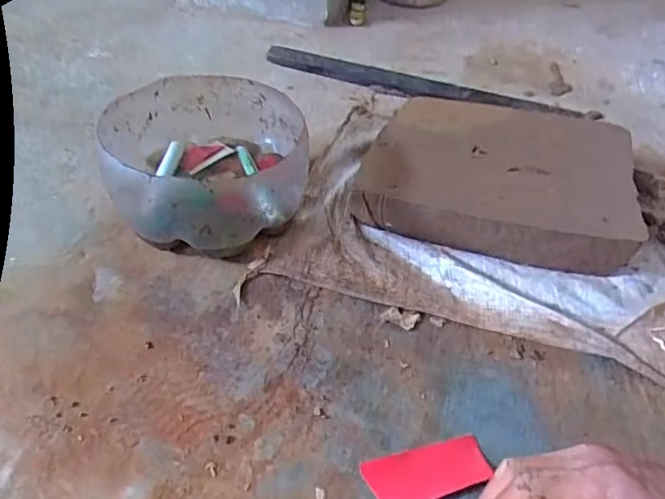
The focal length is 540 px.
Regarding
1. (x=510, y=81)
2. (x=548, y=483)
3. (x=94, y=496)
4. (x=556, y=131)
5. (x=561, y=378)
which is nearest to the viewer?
(x=548, y=483)

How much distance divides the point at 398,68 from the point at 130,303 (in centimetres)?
77.0

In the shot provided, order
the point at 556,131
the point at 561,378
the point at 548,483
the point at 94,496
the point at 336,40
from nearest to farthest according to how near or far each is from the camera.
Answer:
the point at 548,483
the point at 94,496
the point at 561,378
the point at 556,131
the point at 336,40

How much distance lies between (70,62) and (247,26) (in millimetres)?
366

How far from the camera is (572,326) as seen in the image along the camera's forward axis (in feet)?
1.896

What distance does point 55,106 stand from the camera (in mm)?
905

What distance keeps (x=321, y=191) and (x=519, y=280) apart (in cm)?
28.3

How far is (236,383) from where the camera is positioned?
0.531m

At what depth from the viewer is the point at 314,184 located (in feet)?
2.512

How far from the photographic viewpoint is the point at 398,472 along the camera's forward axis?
474 mm

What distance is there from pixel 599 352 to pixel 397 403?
228 mm

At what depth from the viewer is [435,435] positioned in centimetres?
50.6

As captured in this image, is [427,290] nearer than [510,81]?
Yes

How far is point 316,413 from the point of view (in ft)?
1.688

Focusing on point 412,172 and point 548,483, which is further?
point 412,172

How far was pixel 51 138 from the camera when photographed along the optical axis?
0.837m

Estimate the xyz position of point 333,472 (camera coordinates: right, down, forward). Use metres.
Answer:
(0.001, 0.195, 0.473)

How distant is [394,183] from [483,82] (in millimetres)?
473

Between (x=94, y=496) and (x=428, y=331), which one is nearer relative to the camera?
(x=94, y=496)

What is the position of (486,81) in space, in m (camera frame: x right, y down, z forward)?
(0.291, -0.317, 1.024)

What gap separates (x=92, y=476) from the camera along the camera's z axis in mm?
461

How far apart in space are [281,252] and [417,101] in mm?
348

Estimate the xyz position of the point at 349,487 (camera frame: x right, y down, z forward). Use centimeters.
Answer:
(1.5, 20.4, 46.4)
